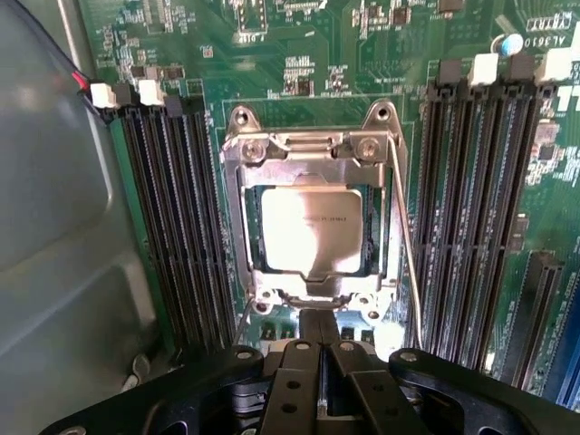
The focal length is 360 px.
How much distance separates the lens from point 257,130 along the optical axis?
0.486 feet

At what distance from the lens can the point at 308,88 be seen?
0.456ft

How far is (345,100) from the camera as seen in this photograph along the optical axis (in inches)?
5.45

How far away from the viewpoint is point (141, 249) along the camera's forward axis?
186mm

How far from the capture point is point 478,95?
0.117 meters

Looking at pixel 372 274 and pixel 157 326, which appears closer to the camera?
pixel 372 274

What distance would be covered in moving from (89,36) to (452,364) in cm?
18.0

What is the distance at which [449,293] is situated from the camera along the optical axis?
16.1 cm

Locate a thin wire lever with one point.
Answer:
(405, 236)

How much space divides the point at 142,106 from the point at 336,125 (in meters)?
0.077

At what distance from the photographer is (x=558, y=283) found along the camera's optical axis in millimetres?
143

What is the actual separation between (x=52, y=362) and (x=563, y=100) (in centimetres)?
21.6

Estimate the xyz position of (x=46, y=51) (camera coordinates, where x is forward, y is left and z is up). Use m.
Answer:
(0.131, 0.090, 0.064)

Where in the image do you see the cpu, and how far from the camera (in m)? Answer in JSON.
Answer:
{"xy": [308, 231], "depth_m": 0.155}

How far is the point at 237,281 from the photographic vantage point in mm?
183

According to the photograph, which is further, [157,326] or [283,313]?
[157,326]

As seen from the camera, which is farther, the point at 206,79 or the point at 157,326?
the point at 157,326

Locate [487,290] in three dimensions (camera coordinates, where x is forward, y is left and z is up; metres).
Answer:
(0.157, -0.088, -0.031)

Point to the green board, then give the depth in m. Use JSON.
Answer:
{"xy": [299, 46], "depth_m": 0.134}

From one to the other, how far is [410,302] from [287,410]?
106mm
